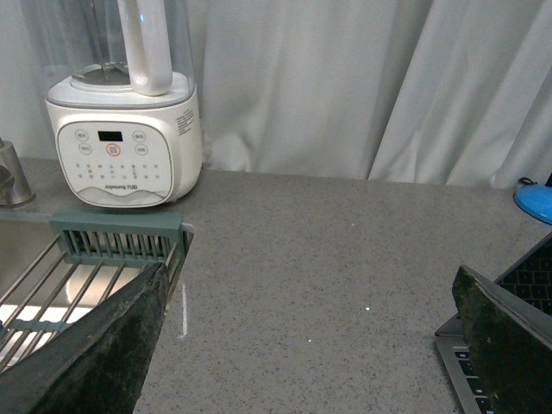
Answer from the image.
If the image is read out row by row starting from the top, is the laptop reached after the white blender? Format: JSON -> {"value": "yes"}
Suppose the white blender is to be moved into the laptop's column of the photo. Is the needed shift toward the right? Format: JSON -> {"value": "yes"}
Would a line sliding down from the top of the photo reach the white blender before the laptop? Format: JSON -> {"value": "yes"}
If a robot used the laptop's position as its estimate of where the white blender is, which way would that estimate be off in the image, left or right? Format: JSON -> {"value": "right"}
To get the white blender sharp after focusing on the laptop, would the focus have to move closer in? Format: JSON -> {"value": "no"}
Pulled directly away from the camera, would the white blender lead the way ahead of the laptop? Format: JSON -> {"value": "yes"}
